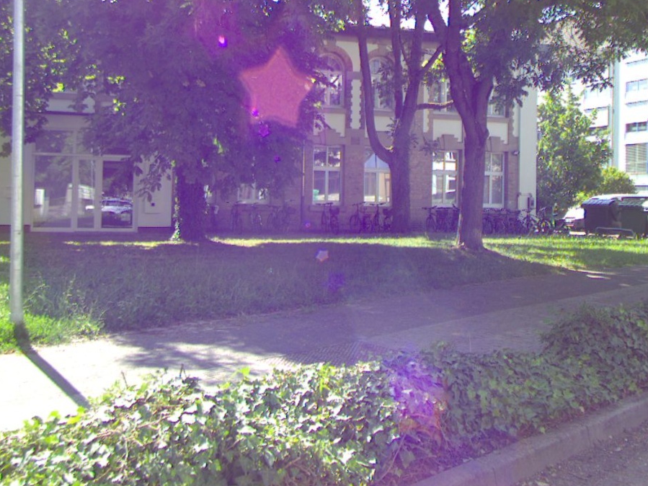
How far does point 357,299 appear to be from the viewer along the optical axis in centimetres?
909

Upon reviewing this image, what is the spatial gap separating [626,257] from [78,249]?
11.6 meters

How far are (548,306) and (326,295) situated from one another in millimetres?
2680

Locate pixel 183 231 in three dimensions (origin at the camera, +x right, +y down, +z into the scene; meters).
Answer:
(-3.66, -0.28, 18.38)

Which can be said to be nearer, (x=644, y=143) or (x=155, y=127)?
(x=155, y=127)

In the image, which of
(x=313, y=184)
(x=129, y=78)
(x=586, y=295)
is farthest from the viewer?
(x=313, y=184)

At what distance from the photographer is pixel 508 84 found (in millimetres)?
7687

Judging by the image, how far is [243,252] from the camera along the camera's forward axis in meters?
15.1

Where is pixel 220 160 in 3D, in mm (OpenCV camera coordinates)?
(-1879, -1438, 12746)

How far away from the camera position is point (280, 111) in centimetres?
1399

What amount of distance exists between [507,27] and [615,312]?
3.49 metres

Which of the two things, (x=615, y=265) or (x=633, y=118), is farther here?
(x=633, y=118)

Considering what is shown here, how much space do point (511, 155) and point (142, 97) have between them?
20618mm

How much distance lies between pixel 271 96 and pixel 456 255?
15.6ft

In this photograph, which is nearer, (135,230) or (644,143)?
(135,230)

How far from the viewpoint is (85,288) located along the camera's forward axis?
9.05 meters

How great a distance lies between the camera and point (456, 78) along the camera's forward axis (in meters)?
12.7

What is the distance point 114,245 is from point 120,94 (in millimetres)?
5405

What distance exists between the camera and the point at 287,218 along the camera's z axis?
87.9ft

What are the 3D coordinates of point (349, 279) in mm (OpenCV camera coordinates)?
(358, 492, 10330)

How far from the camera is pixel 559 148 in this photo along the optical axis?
44368 millimetres

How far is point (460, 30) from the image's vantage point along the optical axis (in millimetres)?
11731

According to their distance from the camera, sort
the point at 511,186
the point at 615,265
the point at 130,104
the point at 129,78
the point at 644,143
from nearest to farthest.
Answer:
1. the point at 129,78
2. the point at 130,104
3. the point at 615,265
4. the point at 511,186
5. the point at 644,143
